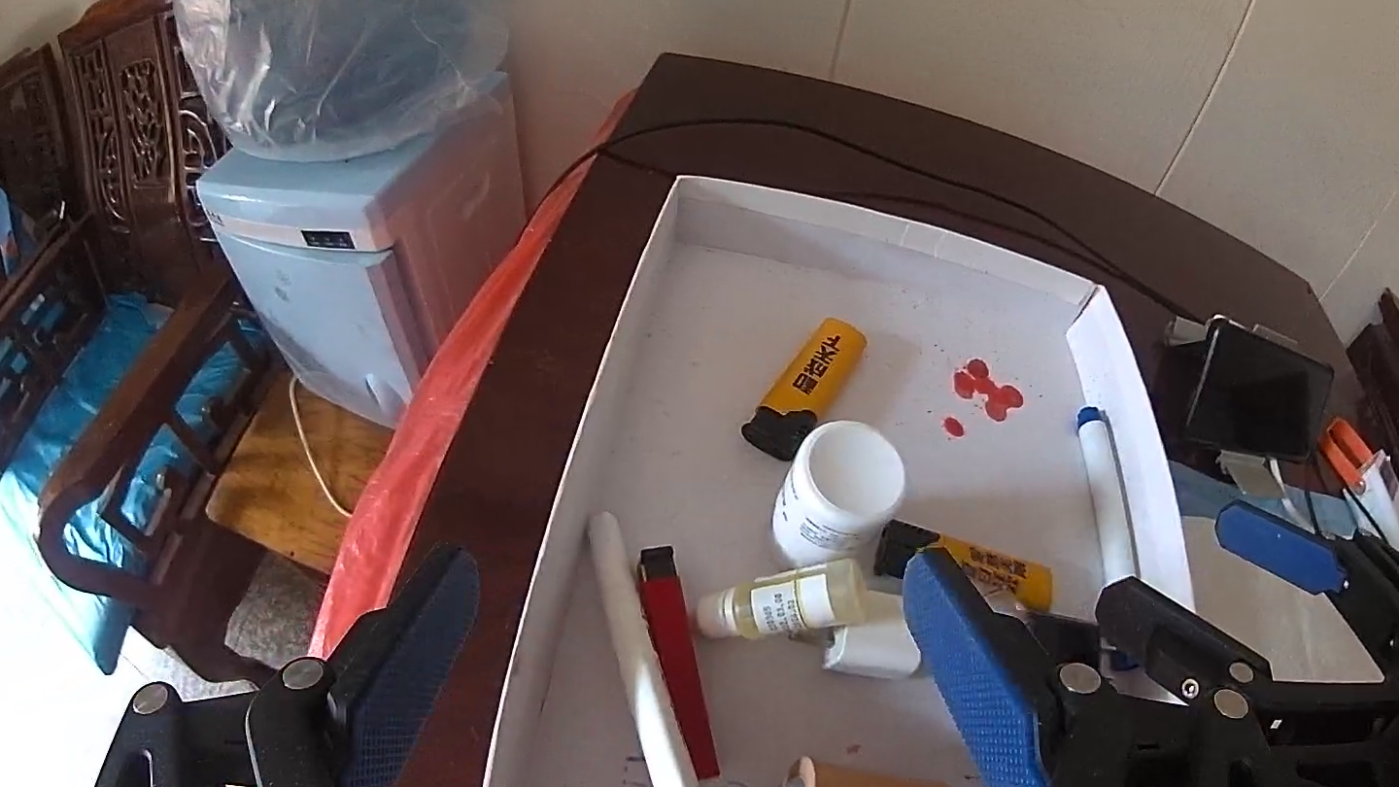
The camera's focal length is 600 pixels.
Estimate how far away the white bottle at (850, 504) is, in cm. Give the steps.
Real size: about 3.3 cm
Endpoints: (785, 476), (887, 521)
Size in the image = sqrt((887 - 785)^2 + (521 - 476)^2) = 111 px
Depth = focal length * real size / size in the image = 600 * 3.3 / 111 = 17.8 cm
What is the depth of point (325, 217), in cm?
39.9
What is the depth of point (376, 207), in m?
0.398
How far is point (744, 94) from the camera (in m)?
0.426
